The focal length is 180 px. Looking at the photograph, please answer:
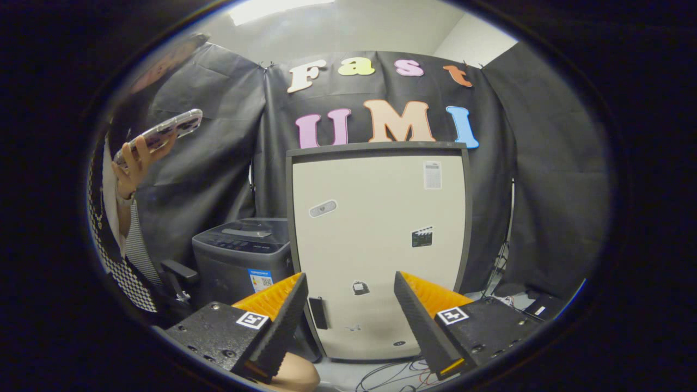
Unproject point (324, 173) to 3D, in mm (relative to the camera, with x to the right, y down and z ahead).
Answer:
(-50, -61, 314)

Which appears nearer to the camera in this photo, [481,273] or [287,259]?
[287,259]

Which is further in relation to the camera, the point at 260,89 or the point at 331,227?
the point at 260,89

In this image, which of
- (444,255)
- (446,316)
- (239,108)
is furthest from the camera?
(239,108)

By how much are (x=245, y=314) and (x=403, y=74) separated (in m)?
1.146

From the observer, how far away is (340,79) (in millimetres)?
761

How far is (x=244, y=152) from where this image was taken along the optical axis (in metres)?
0.772

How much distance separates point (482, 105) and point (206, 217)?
157.6cm

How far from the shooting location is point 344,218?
314mm

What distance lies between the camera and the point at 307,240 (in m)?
0.320

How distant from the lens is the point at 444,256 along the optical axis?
0.302 m

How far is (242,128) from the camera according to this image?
717 millimetres

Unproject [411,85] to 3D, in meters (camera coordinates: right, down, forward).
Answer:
(0.316, -0.717, 0.710)

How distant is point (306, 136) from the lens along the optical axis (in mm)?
833

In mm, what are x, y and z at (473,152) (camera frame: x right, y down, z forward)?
(617, -297, 718)

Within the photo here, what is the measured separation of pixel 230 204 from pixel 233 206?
20mm

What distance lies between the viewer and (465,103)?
0.686 m

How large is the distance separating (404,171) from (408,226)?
0.113 meters

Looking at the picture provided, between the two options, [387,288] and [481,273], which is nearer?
[387,288]

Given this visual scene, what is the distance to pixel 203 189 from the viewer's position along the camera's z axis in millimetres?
561

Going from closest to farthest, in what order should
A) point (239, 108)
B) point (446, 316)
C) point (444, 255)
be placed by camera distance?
1. point (446, 316)
2. point (444, 255)
3. point (239, 108)

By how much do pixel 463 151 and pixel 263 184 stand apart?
34.91 inches

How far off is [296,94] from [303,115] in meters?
0.186
